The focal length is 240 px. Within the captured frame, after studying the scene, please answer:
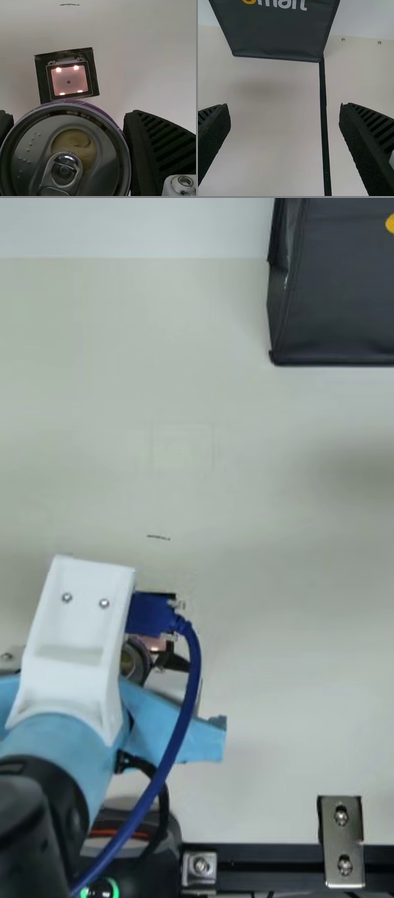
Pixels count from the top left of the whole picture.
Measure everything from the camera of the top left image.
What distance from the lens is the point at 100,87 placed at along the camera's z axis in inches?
11.18

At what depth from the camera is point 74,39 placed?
285 mm

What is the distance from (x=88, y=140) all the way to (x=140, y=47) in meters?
0.210

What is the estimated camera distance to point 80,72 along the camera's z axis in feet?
0.929

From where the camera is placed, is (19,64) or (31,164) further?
(19,64)

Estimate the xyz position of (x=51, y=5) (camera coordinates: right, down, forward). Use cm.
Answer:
(-5.7, -11.2, 28.5)

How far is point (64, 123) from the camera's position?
0.103 metres

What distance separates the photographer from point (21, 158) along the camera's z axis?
10.0 centimetres

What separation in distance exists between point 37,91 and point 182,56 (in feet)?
0.590

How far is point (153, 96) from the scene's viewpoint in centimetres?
28.8

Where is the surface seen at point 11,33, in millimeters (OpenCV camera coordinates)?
(-105, -78, 280)

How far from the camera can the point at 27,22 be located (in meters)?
0.282

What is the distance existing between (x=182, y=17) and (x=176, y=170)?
25.9cm

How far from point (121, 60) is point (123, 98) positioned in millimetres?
45

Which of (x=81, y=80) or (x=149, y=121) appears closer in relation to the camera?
(x=149, y=121)

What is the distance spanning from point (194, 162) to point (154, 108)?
0.676ft

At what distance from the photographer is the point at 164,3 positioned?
0.968 feet

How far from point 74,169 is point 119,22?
0.753 ft

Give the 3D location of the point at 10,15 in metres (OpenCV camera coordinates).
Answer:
(-0.107, -0.100, 0.281)

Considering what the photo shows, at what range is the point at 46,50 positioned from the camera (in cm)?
28.2

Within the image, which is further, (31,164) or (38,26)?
(38,26)
